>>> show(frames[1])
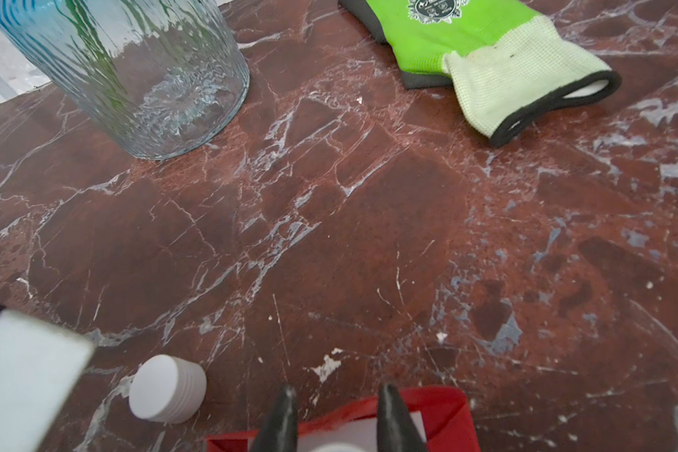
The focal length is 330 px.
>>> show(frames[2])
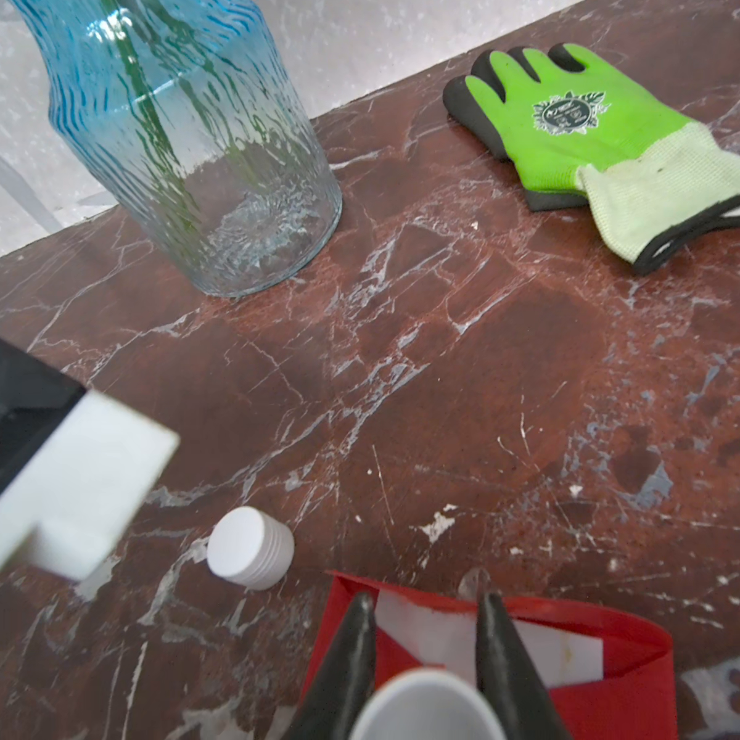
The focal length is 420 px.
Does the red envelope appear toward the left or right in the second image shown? right
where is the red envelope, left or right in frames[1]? right
